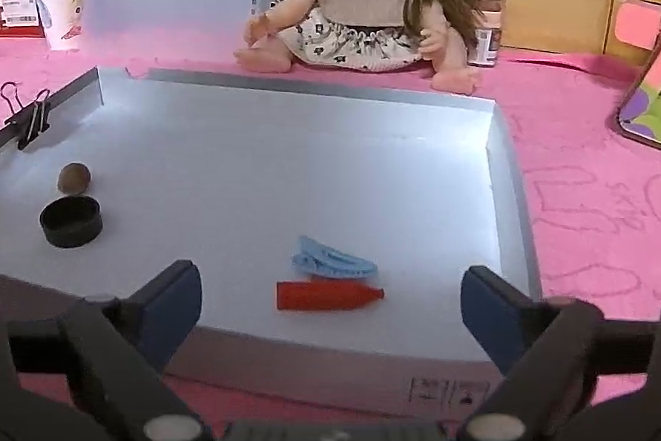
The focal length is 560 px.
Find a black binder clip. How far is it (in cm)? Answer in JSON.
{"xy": [28, 120], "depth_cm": 32.2}
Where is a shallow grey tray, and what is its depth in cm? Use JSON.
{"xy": [510, 171], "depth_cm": 29.2}
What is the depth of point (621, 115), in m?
0.388
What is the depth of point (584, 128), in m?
0.408
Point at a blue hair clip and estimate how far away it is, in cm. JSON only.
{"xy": [334, 263], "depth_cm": 24.6}
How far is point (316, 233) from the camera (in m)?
0.281
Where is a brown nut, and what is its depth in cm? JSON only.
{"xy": [74, 178], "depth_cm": 29.5}
